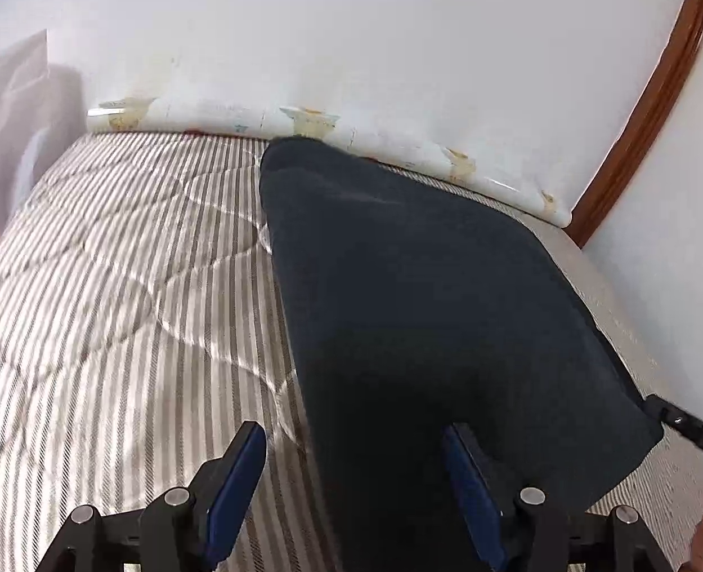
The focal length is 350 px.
In this image, the depth of pixel [279, 335] is roughly 211 mm.
In camera coordinates, pixel [546, 113] has a depth of 527 mm.
Of the two, pixel [143, 385] and pixel [184, 175], the one nearest the camera is pixel [143, 385].
The distance from the camera to pixel [506, 526] is 59 mm.
From the lens, pixel [85, 471] is about 109 mm away.
The estimated depth of pixel [249, 544] from the camera is 116 mm.
